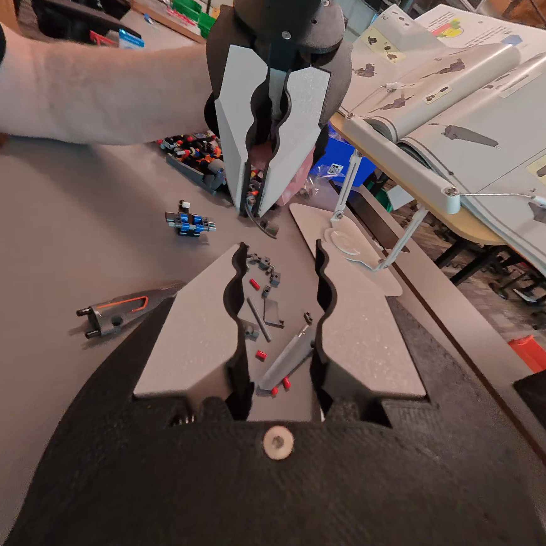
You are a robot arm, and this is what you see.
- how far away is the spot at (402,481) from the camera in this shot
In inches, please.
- About 2 inches.
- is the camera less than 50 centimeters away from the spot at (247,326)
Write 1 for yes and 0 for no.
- 1
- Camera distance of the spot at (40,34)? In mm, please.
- About 1403 millimeters.
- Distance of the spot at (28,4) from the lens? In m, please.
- About 2.16 meters.
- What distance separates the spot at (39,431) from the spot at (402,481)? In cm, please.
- About 20 centimeters.
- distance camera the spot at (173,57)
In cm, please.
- About 26 centimeters.
